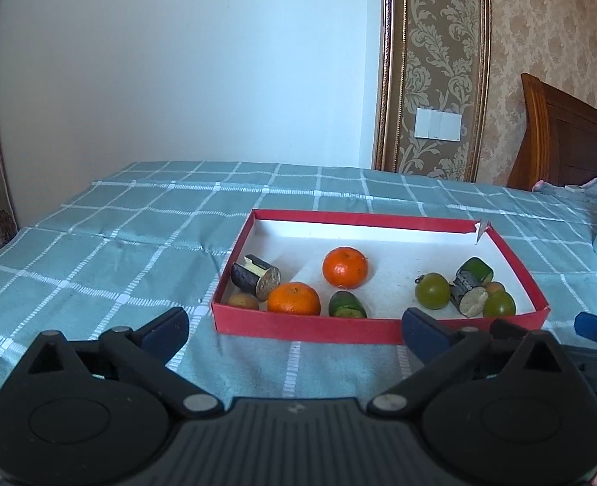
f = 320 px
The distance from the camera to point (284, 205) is 20in.
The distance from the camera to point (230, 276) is 12in.
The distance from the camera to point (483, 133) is 36in.
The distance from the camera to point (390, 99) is 31in.
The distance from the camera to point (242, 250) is 14in.
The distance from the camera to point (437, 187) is 24in.
